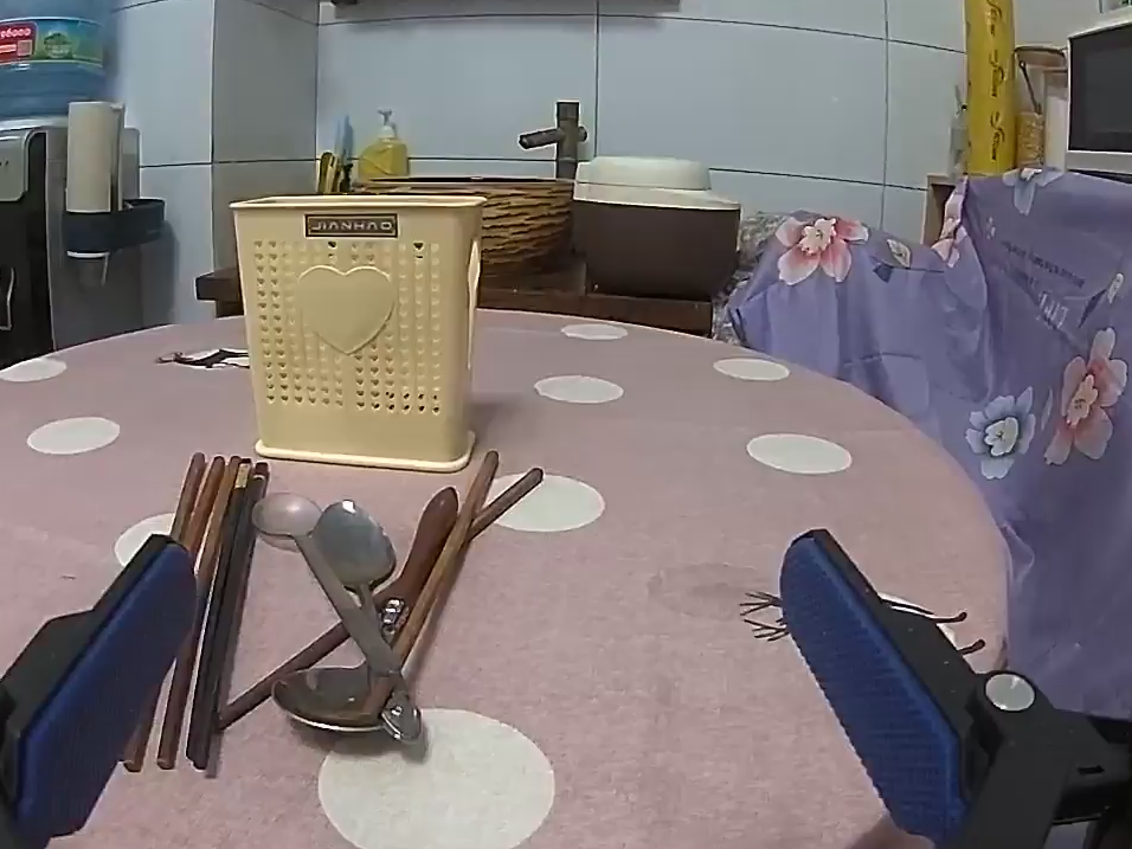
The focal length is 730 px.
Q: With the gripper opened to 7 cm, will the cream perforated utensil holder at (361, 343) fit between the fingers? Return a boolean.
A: False
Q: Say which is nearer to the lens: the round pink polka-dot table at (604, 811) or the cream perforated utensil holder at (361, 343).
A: round pink polka-dot table
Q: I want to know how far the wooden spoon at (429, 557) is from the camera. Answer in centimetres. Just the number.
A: 30
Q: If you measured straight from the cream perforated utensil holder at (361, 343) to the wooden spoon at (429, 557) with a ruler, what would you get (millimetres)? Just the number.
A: 143
